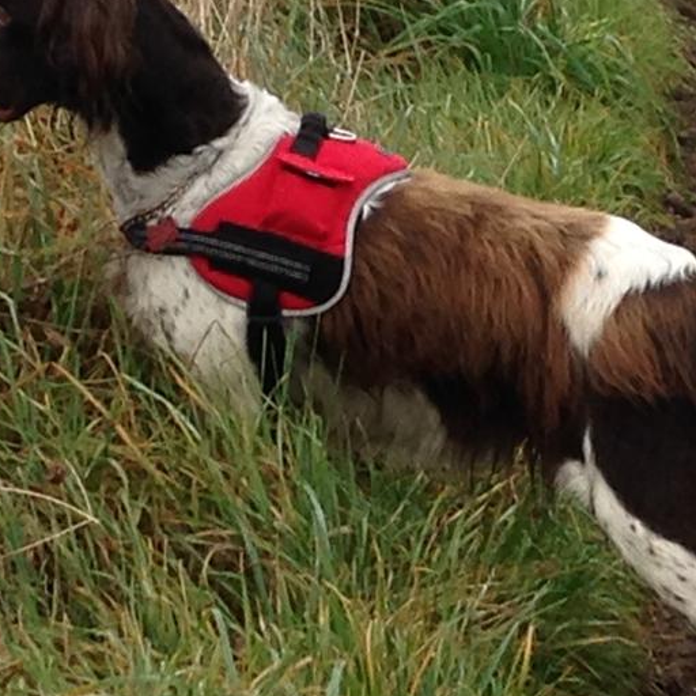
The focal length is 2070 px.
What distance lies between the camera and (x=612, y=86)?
22.5ft

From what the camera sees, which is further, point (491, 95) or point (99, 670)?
point (491, 95)

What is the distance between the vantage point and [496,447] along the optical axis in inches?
163

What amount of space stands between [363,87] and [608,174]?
78cm

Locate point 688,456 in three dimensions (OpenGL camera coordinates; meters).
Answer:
(0.65, -0.20, -3.89)

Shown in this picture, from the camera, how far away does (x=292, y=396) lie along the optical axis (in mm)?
4249

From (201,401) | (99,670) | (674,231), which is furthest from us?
(674,231)

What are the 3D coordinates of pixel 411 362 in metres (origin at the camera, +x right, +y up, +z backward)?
(0.13, -0.03, -4.12)

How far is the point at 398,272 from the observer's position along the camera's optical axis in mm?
4085

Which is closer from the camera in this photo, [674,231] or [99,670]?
[99,670]

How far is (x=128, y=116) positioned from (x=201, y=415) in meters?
0.63

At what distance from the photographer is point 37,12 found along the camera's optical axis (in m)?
4.15

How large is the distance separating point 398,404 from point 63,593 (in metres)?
0.84

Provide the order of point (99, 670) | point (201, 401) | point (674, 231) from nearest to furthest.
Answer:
point (99, 670) → point (201, 401) → point (674, 231)

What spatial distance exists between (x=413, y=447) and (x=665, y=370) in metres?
0.64

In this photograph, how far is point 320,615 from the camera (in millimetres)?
3736

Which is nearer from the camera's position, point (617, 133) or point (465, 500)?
point (465, 500)

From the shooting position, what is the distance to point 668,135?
7.02m

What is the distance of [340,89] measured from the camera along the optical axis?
19.3 ft

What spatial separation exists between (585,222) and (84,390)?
105 cm

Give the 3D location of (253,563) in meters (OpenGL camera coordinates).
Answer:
(-0.18, -0.40, -3.87)

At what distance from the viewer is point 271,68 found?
5.43 meters

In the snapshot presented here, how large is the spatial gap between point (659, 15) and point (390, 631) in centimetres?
451
